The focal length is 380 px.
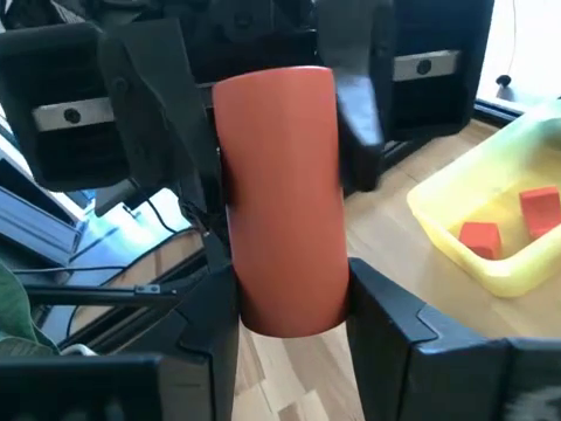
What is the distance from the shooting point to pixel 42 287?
1.575 feet

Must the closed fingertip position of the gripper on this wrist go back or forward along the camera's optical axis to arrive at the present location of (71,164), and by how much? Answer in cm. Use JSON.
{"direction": "forward", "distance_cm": 3.5}

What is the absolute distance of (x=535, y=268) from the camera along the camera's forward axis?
32.8cm

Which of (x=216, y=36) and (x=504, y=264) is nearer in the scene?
(x=216, y=36)

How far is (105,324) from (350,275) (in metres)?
0.598

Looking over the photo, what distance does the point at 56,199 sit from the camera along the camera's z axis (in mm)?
3233

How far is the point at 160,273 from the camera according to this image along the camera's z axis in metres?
0.651

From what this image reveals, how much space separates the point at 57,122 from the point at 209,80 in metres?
0.058

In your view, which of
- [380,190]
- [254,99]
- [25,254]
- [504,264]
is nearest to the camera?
[254,99]

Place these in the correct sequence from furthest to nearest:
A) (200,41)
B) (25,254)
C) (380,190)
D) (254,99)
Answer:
1. (25,254)
2. (380,190)
3. (200,41)
4. (254,99)

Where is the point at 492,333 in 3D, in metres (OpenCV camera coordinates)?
(0.183, 0.107, 0.341)

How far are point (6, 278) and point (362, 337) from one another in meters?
0.504

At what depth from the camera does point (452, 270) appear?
0.402 m

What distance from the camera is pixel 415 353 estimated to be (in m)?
0.064

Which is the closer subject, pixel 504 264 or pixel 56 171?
pixel 56 171

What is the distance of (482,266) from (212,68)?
0.936 ft

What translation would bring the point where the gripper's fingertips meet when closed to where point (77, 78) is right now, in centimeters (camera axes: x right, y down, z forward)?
(-7.6, -6.7, 2.2)

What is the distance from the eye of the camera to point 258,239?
0.089 metres

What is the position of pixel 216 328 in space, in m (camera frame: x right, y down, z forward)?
(-0.013, 0.023, 0.073)

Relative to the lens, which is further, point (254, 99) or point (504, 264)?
point (504, 264)

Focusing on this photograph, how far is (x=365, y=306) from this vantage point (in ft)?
0.278

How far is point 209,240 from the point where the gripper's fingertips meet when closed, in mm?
502

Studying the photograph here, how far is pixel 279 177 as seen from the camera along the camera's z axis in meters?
0.086

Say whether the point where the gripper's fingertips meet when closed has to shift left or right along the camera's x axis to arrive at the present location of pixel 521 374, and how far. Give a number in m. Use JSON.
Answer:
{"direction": "right", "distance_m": 0.024}

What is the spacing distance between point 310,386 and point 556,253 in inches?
9.77

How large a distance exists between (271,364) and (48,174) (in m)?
0.344

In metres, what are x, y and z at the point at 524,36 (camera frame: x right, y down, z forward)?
(1.232, -0.882, 2.011)
